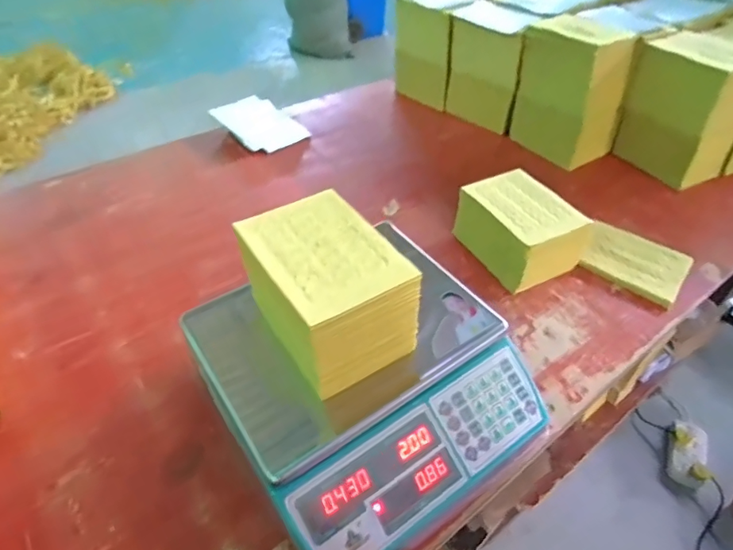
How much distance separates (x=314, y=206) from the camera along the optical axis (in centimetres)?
49.4

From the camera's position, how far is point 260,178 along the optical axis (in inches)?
34.61

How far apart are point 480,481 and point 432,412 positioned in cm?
10.4

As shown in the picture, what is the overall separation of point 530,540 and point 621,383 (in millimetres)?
518

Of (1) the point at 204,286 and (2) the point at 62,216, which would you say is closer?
(1) the point at 204,286

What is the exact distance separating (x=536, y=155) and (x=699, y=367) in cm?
122.6

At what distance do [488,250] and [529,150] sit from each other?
0.374 m

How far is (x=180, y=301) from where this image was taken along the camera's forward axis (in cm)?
67.3

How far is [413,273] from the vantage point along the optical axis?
16.84 inches

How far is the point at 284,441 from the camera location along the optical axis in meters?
0.442

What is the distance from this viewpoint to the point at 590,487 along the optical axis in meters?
1.324

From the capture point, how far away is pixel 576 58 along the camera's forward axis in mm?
800

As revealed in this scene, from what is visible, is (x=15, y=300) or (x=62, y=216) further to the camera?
(x=62, y=216)

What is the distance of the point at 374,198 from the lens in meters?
0.862

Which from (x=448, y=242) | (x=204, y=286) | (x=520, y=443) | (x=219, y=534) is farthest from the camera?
(x=448, y=242)

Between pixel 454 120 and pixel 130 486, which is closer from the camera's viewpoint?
pixel 130 486

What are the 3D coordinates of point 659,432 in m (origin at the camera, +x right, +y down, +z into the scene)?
(0.912, 0.490, 1.442)

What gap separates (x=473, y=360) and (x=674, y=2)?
3.694ft

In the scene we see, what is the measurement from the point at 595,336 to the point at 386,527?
1.275 ft

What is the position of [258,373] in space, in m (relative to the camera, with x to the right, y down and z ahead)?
(-0.111, 0.102, 0.484)

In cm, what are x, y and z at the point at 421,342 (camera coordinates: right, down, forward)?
(5.8, 7.2, 49.6)

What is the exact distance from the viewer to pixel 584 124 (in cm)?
87.2

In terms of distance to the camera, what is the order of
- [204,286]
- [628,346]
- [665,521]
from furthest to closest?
[665,521] → [204,286] → [628,346]
